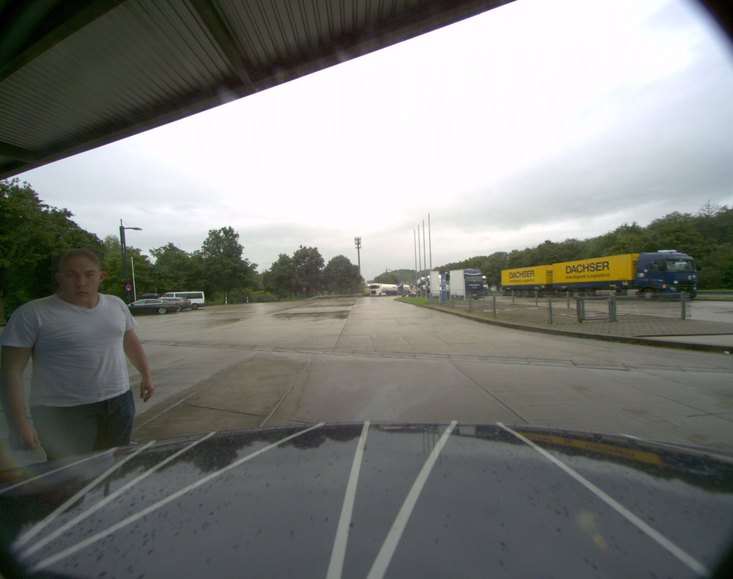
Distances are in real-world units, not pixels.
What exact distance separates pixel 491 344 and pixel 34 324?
26.9 feet

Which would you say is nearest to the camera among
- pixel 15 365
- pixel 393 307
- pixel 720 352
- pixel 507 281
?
pixel 15 365

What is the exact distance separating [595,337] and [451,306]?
11107 mm

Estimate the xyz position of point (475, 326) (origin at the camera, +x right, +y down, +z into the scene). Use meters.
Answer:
(4.60, 1.44, 11.03)

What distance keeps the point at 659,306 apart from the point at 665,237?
37971 millimetres

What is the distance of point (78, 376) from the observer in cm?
145

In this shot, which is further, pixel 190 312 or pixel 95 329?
pixel 190 312

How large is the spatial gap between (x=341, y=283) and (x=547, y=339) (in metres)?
58.8

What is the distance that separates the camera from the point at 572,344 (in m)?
7.21

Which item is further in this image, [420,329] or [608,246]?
[608,246]

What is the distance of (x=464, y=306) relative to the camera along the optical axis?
47.4 ft

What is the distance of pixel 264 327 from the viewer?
486 inches

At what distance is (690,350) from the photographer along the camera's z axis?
5.61 metres

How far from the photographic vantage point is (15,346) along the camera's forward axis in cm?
132

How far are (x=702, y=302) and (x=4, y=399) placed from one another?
30447 millimetres

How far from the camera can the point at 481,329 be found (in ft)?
33.4

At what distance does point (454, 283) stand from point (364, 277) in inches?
1932

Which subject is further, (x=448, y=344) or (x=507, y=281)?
(x=507, y=281)

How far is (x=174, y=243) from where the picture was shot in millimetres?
75605

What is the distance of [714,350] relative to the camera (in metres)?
5.50

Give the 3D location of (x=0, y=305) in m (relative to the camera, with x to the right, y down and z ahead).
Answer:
(-1.76, 0.06, 1.23)

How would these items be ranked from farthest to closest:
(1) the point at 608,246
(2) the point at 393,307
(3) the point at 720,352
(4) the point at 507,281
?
(1) the point at 608,246, (4) the point at 507,281, (2) the point at 393,307, (3) the point at 720,352

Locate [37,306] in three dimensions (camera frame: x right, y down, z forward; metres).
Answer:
(-1.68, 0.07, 1.31)
